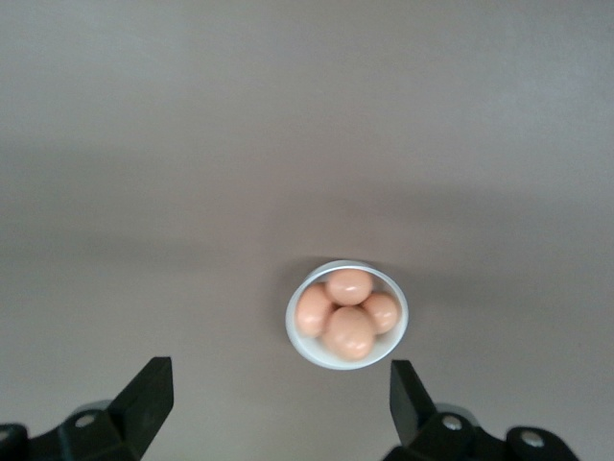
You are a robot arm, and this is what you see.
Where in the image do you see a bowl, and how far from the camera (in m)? (x=320, y=359), 0.388 meters
